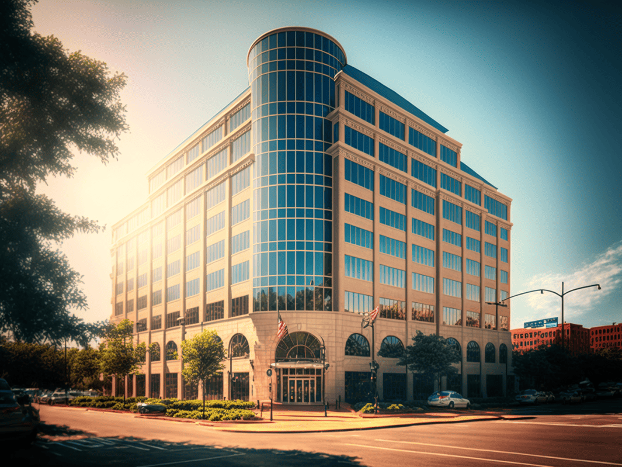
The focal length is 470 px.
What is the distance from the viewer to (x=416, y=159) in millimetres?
46432

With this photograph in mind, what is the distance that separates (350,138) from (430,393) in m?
25.9

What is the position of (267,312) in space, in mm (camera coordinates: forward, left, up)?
(41951, 3854, -7027)

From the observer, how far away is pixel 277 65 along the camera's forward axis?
135ft

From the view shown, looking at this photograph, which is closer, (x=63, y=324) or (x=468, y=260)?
(x=63, y=324)

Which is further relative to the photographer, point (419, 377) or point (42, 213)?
point (419, 377)

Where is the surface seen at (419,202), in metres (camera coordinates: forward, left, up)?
(45.15, -10.39, 2.97)

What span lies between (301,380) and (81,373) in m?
28.9

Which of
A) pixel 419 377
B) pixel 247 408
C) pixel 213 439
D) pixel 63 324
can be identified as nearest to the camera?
pixel 63 324

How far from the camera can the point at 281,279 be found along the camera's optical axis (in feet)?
138

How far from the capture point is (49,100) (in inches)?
537

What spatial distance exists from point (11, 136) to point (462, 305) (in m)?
37.5

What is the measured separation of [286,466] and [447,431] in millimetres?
11311

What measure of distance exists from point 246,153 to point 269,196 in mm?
6562

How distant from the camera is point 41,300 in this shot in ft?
42.2

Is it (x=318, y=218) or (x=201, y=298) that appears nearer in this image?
(x=318, y=218)

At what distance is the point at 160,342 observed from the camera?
2173 inches

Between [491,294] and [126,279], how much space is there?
2730 cm

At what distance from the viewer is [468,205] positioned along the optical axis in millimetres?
39566

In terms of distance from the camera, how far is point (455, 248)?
4087cm

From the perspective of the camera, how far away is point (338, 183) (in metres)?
43.1

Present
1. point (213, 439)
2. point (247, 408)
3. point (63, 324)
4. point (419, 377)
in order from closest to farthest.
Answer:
point (63, 324) < point (213, 439) < point (247, 408) < point (419, 377)

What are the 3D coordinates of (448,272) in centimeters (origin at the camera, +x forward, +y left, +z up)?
(4183, -1215, -345)
